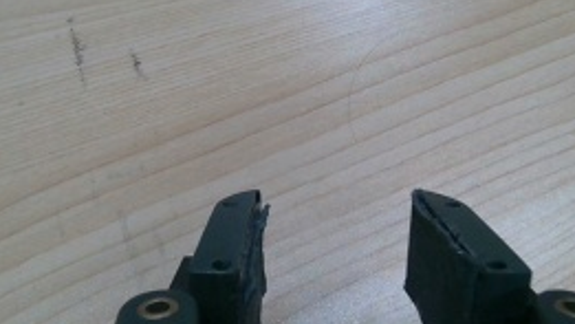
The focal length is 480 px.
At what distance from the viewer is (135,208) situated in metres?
0.15

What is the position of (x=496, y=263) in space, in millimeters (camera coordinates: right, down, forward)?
(33, 16, 73)

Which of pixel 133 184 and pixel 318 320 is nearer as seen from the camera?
pixel 318 320

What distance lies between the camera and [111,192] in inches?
6.25

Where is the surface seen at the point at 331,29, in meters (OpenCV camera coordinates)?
(0.018, -0.053, 0.200)

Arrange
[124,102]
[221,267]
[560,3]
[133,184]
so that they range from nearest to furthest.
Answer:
1. [221,267]
2. [133,184]
3. [124,102]
4. [560,3]

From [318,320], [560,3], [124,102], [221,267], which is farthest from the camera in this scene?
[560,3]

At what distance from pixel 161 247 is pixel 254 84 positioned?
0.236 ft

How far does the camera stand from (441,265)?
84mm

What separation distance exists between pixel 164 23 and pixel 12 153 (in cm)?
8.0

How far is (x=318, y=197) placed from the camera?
0.16 m

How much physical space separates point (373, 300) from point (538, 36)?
132 millimetres

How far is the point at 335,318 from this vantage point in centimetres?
13.3

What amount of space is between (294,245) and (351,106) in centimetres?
5.9

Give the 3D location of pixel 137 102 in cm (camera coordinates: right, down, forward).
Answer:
(-5.6, -2.2, 18.1)

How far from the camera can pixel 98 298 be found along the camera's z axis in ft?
0.45

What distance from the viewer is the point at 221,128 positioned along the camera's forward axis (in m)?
0.17

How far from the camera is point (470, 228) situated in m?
0.08

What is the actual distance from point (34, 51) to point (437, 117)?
161mm

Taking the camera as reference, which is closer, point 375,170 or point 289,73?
point 375,170

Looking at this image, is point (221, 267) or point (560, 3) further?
point (560, 3)

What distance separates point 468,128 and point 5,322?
0.16 meters

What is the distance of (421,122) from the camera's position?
6.78 inches
